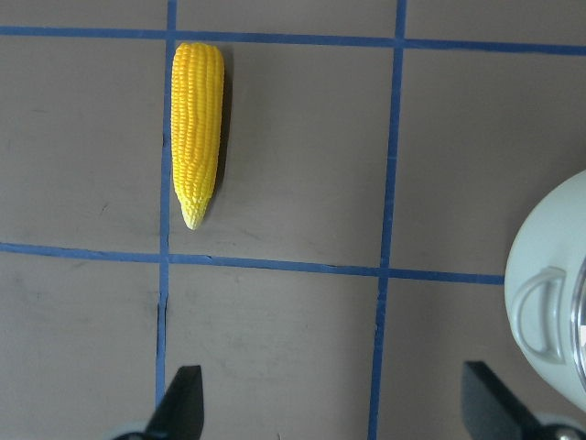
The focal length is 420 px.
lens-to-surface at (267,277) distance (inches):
18.2
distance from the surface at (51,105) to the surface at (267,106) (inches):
9.4
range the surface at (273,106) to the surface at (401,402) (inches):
13.7
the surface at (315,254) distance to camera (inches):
17.9
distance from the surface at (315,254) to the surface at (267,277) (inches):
2.3
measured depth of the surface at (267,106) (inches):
17.6
